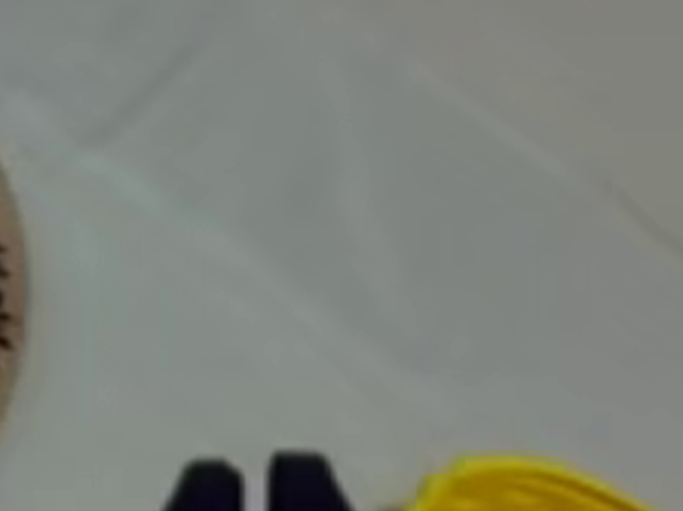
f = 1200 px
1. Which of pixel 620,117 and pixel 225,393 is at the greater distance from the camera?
pixel 620,117
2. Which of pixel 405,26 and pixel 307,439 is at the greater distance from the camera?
pixel 405,26
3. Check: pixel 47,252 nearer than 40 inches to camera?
yes
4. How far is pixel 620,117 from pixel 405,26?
5.1 inches
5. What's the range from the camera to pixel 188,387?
20.3 inches
